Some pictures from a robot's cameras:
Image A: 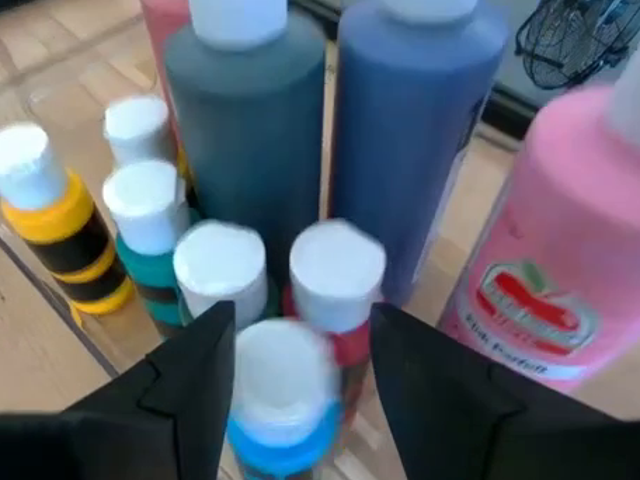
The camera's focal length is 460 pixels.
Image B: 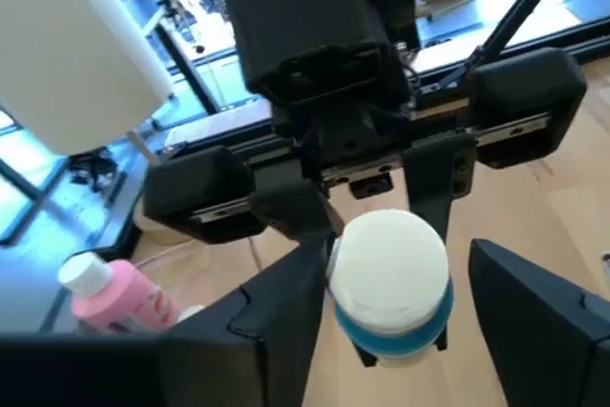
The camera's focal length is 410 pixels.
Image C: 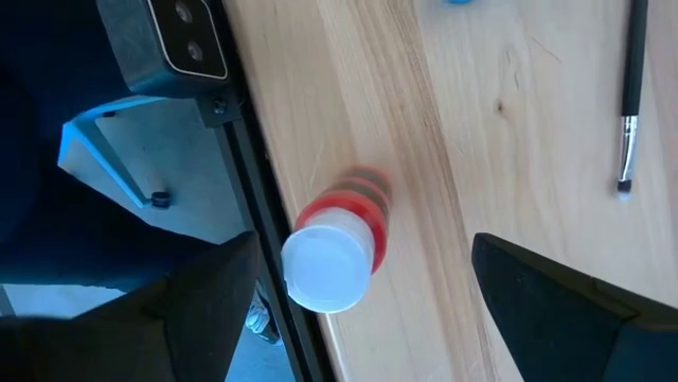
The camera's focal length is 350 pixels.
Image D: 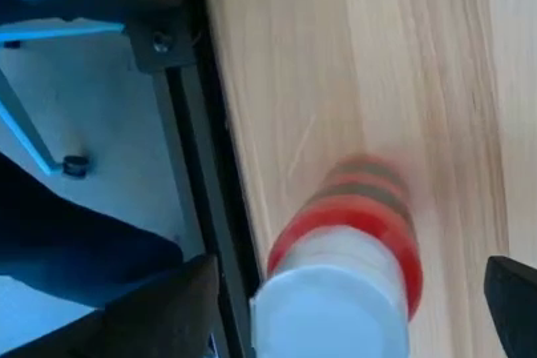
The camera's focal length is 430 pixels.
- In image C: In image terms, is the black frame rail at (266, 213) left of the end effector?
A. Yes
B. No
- A
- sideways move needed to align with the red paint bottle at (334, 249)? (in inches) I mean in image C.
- Left by 0.4 inches
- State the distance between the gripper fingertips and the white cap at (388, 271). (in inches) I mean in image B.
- 0.9 inches
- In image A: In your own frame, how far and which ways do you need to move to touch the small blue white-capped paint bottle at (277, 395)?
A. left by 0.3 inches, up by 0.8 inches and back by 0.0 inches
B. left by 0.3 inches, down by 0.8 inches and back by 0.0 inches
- B
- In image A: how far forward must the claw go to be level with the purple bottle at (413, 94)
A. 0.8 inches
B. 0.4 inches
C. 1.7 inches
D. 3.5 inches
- C
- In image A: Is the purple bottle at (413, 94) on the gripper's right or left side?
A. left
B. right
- B
